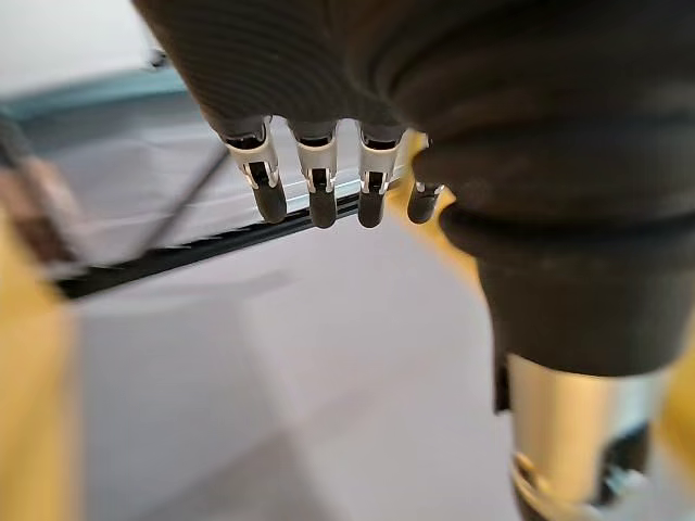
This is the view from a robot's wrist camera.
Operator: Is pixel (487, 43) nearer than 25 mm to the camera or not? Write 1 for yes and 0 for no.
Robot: 0
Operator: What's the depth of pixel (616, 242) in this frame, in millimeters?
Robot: Roughly 56 mm.
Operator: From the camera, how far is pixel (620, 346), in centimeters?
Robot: The camera is 10.1 cm from pixel (620, 346).
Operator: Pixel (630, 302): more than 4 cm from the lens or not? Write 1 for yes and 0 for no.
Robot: 1
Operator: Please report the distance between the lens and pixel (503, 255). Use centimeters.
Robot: 6.9 cm from the camera.
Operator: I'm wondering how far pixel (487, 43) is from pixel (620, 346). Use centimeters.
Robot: Around 10.2 cm, point to point.
